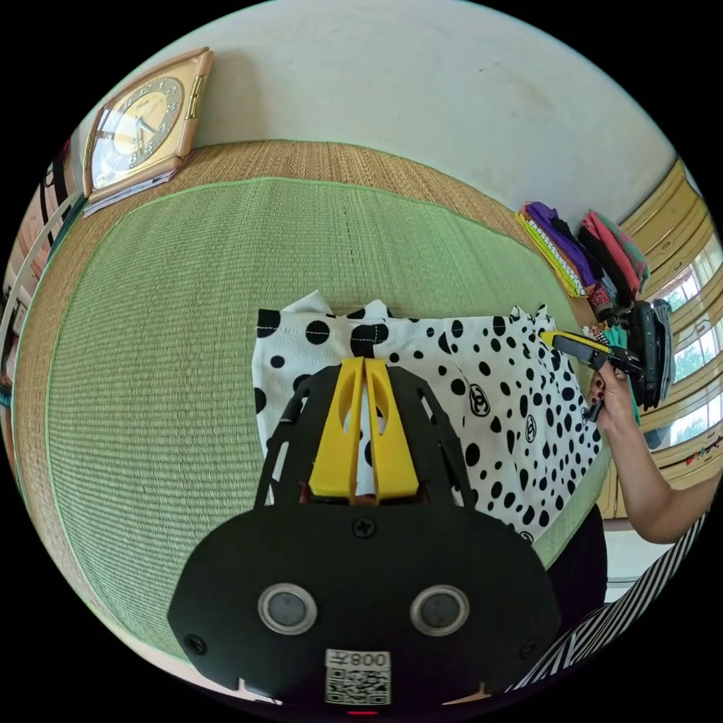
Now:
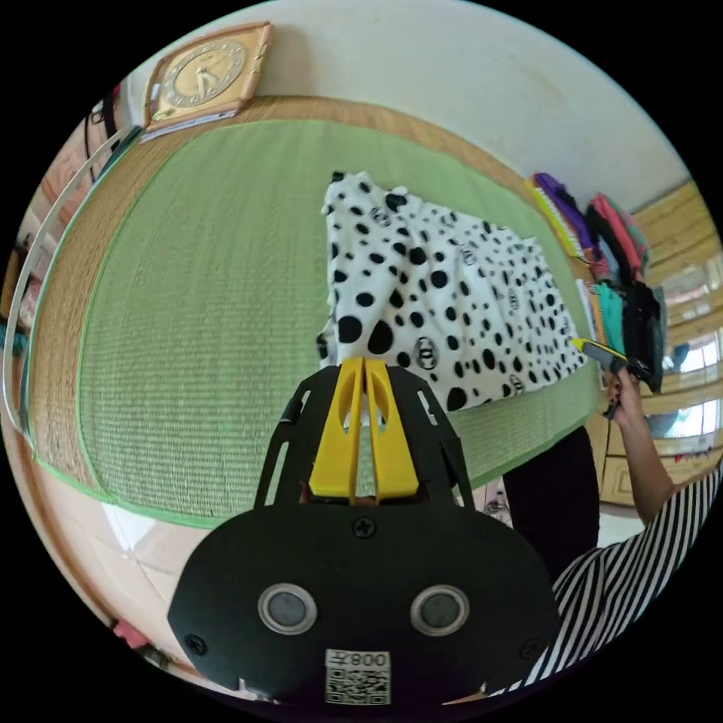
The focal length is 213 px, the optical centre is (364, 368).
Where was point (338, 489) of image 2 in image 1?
on the gripper
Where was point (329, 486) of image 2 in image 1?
on the gripper
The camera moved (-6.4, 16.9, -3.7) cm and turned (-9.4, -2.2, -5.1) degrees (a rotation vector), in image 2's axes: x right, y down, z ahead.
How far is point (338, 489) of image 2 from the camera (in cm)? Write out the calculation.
Same point in image 1: it moves with the camera, so can't triangulate
Depth by eye ≈ 6.1 cm
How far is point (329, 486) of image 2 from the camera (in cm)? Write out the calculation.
Same point in image 1: it moves with the camera, so can't triangulate
Depth by eye ≈ 6.1 cm
